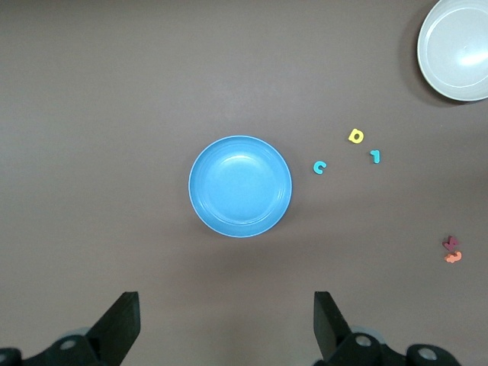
Operator: remaining gripper advance to the blue plate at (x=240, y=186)?
Robot: 42.4 cm
Operator: Which vertical adjustment, up or down in the camera picture, aims the jaws straight at the blue plate?
Robot: Up
